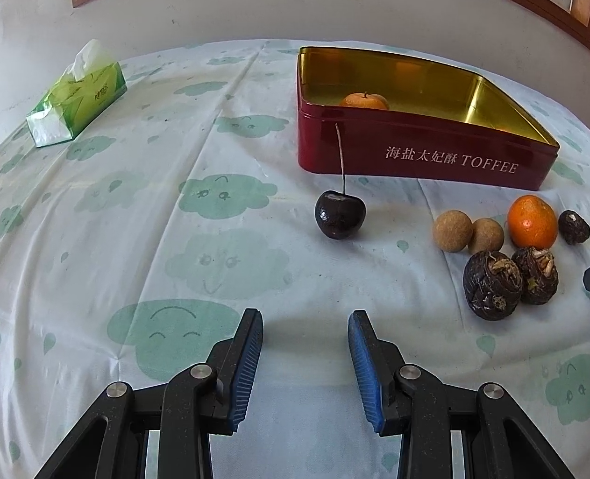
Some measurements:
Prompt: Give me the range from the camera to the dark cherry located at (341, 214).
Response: 14.9 cm.

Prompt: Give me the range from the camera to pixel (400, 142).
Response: 17.6 cm.

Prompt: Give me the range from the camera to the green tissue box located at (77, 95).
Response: 24.4 cm.

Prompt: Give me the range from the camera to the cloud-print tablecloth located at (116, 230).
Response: 16.6 cm.

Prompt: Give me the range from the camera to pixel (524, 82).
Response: 52.8 cm.

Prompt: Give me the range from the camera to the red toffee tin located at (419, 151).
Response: 18.0 cm.

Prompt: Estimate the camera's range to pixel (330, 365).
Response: 11.6 cm.

